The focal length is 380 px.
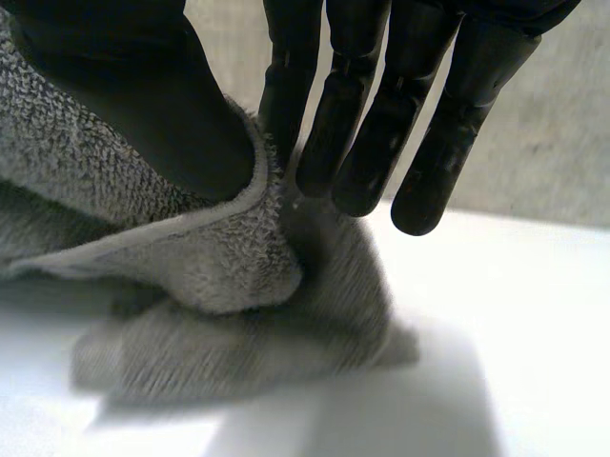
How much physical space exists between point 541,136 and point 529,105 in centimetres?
4.9

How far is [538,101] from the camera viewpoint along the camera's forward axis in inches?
20.82

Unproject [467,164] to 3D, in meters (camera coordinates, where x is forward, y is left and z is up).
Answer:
(0.579, -0.256, 0.095)

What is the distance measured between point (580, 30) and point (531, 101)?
3.90 inches

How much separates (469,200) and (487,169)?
2.09 inches

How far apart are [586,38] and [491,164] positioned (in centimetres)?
19.4

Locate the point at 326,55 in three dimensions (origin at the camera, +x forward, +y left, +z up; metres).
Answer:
(0.600, -0.040, 0.272)

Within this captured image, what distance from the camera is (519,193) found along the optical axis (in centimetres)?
56.7

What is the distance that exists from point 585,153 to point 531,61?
5.98 inches

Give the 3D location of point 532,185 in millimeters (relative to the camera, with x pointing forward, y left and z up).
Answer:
(558, -346, 60)

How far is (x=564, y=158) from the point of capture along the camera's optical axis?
0.537m

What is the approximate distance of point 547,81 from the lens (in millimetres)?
519

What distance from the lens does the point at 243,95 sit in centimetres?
66.3

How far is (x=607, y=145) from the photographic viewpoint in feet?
1.696

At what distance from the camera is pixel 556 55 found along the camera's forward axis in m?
0.509

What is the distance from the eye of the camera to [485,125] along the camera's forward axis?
1.828 ft

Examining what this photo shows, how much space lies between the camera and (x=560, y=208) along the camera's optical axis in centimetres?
55.4
